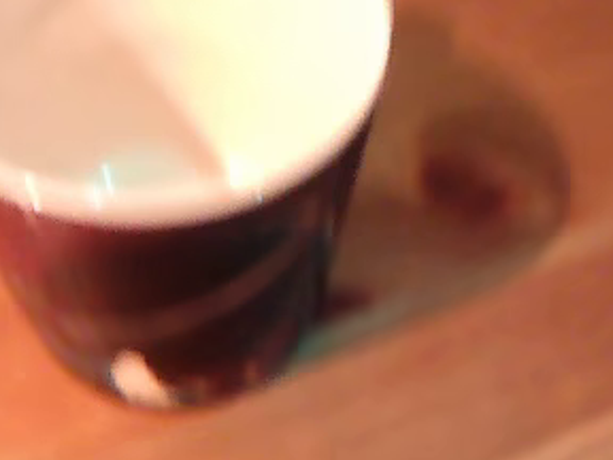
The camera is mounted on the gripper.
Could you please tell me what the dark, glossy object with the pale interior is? A cup or mug
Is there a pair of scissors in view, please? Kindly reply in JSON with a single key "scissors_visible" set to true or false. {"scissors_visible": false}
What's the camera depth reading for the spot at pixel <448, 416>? roughly 8.4 inches
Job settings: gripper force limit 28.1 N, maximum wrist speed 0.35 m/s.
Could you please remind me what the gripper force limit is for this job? The gripper force limit is 28.1 N.
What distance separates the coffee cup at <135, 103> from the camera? roughly 8.8 inches
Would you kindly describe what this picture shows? A blurry close-up shows a dark, shiny cup with a pale inside standing on an orange-brown wooden surface, with a shadow beside it.
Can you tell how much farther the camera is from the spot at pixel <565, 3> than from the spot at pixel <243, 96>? roughly 2.9 inches
